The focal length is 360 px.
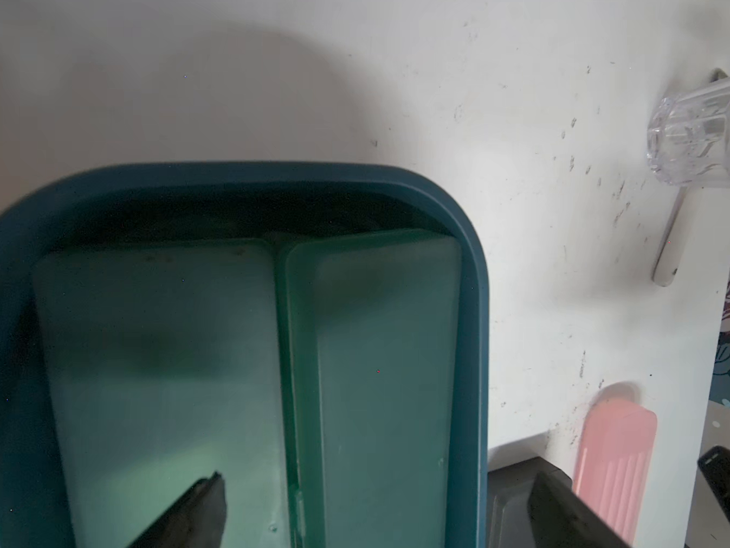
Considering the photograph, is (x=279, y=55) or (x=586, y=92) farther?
(x=586, y=92)

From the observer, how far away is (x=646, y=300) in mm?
308

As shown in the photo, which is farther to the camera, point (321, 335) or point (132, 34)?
point (132, 34)

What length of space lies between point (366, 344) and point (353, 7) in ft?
0.49

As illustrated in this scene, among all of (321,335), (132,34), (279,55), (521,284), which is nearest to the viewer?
(321,335)

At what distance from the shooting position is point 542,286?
253 millimetres

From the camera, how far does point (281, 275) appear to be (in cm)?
12.1

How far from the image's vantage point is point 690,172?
0.860 ft

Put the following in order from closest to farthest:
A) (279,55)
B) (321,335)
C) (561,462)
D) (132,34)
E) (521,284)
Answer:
(321,335)
(132,34)
(279,55)
(521,284)
(561,462)

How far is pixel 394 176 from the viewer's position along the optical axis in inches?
4.83

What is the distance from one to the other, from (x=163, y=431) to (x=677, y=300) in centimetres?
41.4

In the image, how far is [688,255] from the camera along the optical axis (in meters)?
0.33

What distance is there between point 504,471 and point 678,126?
266mm

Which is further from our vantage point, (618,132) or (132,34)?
(618,132)

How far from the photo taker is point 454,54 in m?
0.20

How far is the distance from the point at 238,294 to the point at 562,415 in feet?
0.91

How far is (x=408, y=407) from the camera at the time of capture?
142mm

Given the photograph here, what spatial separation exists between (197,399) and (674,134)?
343mm

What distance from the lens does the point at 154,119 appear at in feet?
0.49

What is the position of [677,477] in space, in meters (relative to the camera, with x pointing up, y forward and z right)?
(-0.208, 0.380, 0.342)

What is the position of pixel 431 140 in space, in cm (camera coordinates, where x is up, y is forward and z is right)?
(6.8, 20.2, 3.7)

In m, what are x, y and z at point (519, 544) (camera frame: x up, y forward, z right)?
(-0.176, 0.244, 0.107)

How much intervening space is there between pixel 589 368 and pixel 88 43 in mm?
354
